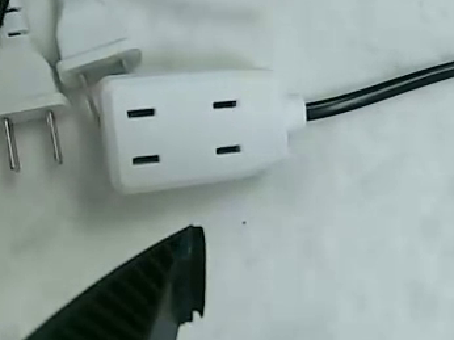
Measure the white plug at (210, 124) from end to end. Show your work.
Actual size ≈ 5.8 cm
Endpoints: (104, 136), (305, 114)
Apparent size = √((305 − 104)² + (136 − 114)²) = 202 px
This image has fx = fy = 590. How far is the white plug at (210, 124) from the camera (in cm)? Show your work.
Distance from the camera = focal length × actual size / apparent size = 590 × 5.8 / 202 = 16.9 cm
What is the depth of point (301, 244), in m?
0.183
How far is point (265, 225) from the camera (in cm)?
18.3
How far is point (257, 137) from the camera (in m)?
0.162
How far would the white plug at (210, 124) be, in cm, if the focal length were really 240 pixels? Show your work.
Distance from the camera = focal length × actual size / apparent size = 240 × 5.8 / 202 = 6.9 cm
